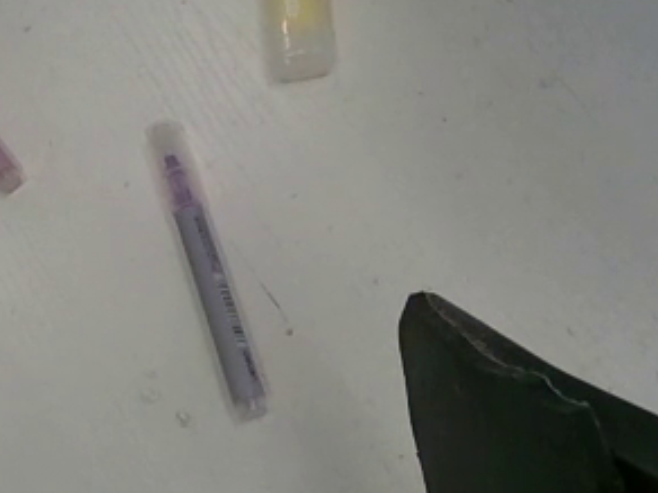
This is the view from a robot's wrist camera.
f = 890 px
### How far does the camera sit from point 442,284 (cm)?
The camera is separated from point 442,284 by 31.6 centimetres.

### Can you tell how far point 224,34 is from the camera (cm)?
Point 224,34 has a depth from the camera of 36.3 centimetres.

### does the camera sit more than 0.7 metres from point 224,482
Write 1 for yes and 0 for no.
0

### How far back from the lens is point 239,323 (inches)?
The distance between the lens and point 239,323 is 12.4 inches.

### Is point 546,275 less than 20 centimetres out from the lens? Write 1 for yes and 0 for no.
0

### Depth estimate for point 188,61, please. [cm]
Relative to the camera, point 188,61 sits at a depth of 36.0 centimetres.

